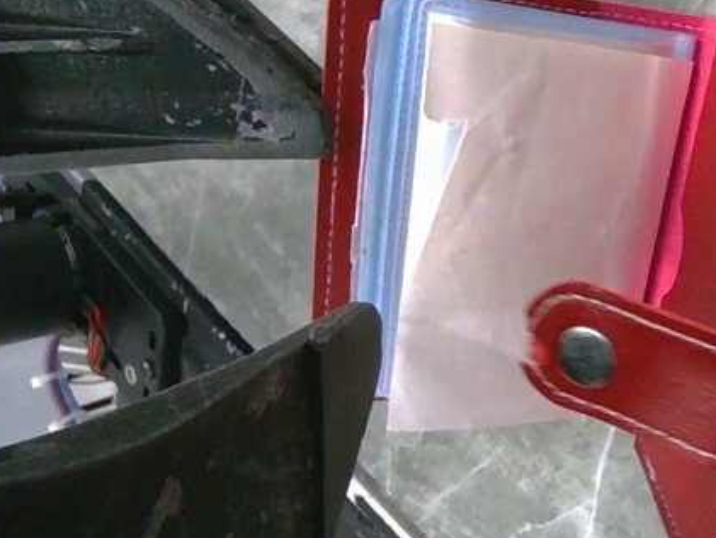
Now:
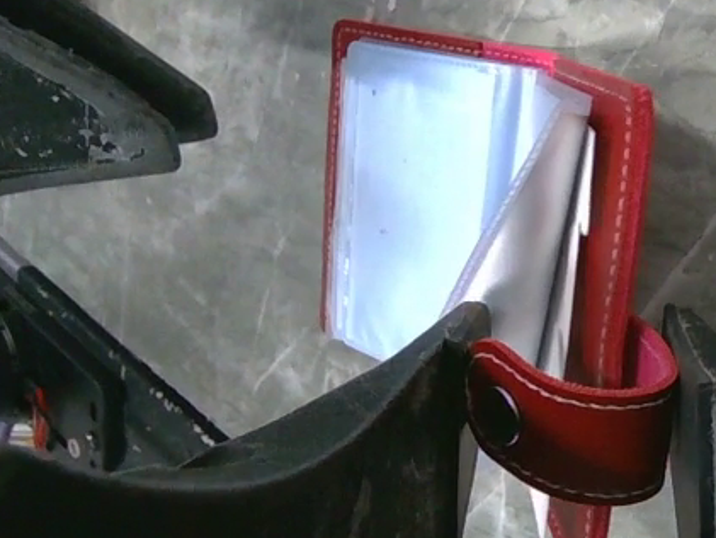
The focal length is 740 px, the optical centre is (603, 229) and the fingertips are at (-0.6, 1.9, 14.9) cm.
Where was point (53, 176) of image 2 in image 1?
[198, 148]
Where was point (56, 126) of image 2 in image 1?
[209, 97]
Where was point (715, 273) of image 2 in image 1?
out of view
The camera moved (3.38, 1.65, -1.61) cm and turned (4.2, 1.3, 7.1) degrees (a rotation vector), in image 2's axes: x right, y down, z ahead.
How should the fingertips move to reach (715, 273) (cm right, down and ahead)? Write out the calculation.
Same point in image 1: out of view, so can't triangulate
Depth by eye ~ 17.4 cm
Right of the camera = (x - centre x) * depth / focal length = (715 - 603) * 17.4 / 740 = 2.6 cm
Down from the camera = (y - centre y) * depth / focal length = (273 - 229) * 17.4 / 740 = 1.0 cm
Offset = (right, down, depth) - fingertips = (2.6, 1.0, 17.4) - (-0.6, 1.9, 14.9) = (3.2, -0.9, 2.5) cm
Would the fingertips close on that exact spot? no
